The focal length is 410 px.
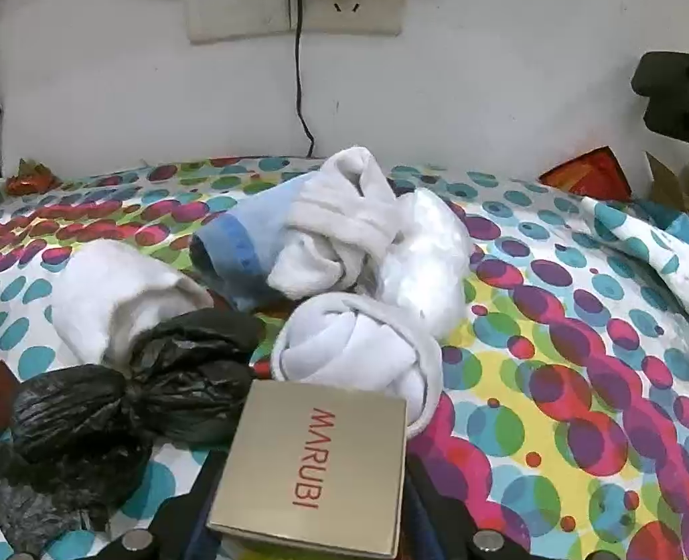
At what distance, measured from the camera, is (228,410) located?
0.401 ft

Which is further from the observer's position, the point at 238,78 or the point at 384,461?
the point at 238,78

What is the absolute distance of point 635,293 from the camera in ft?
0.720

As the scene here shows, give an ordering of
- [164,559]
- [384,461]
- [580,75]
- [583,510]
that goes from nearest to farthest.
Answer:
1. [164,559]
2. [384,461]
3. [583,510]
4. [580,75]

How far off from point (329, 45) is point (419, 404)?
0.934 ft

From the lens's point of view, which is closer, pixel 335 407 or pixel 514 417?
pixel 335 407

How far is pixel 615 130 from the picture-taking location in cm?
29.6

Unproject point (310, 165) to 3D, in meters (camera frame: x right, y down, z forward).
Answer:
(-0.027, -0.097, 0.336)

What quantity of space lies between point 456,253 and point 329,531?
13.1 centimetres

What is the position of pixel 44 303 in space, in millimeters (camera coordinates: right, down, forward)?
(-182, 7, 203)

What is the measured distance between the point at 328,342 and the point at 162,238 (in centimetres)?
18.1

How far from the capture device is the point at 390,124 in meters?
0.329

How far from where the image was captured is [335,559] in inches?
3.06

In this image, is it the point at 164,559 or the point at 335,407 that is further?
the point at 335,407

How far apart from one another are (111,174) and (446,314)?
0.358 meters

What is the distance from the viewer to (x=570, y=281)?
224 mm

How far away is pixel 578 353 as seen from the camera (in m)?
0.178

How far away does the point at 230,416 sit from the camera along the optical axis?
0.403ft

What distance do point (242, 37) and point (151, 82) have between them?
94 millimetres

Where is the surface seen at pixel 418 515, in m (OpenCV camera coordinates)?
(0.018, 0.054, 0.084)

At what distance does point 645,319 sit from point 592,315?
44mm

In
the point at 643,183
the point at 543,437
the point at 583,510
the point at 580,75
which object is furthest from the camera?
the point at 643,183

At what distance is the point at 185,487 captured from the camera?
0.123 meters
